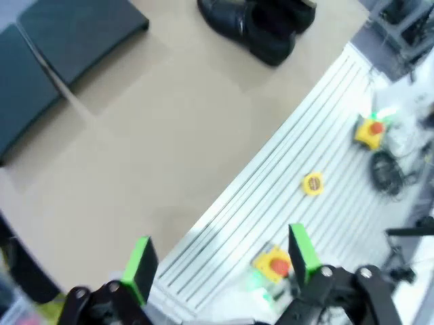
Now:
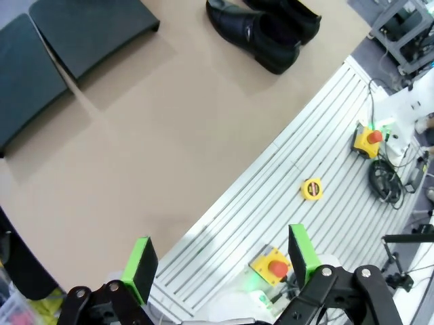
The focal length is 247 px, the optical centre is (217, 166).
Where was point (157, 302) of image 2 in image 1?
[160, 302]
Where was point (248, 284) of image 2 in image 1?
[250, 282]
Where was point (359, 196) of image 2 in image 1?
[360, 190]
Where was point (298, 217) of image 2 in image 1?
[299, 213]
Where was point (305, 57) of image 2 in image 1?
[302, 46]
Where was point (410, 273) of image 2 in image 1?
[414, 265]
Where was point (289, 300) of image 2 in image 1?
[291, 299]
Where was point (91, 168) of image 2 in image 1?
[88, 173]
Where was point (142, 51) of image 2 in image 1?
[133, 51]
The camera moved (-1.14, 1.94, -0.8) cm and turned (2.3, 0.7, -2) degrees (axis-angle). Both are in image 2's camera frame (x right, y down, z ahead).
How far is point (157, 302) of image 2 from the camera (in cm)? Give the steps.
In image 1: (160, 302)
Lens distortion: too large to triangulate
Estimated depth ≈ 54.5 cm
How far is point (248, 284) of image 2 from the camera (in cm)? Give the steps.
In image 1: (250, 282)
Lens distortion: too large to triangulate
Estimated depth ≈ 58.2 cm
